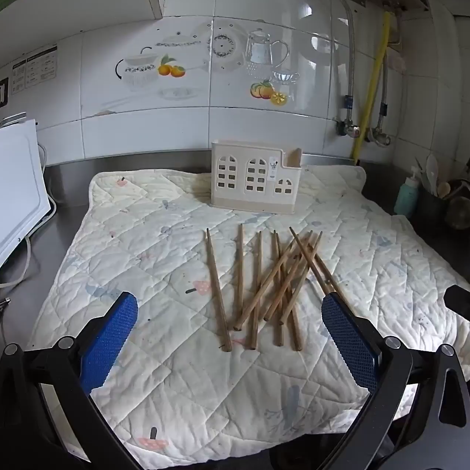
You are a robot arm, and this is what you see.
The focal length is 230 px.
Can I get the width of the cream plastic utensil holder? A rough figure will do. 187 millimeters
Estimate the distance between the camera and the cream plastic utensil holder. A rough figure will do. 463 millimeters
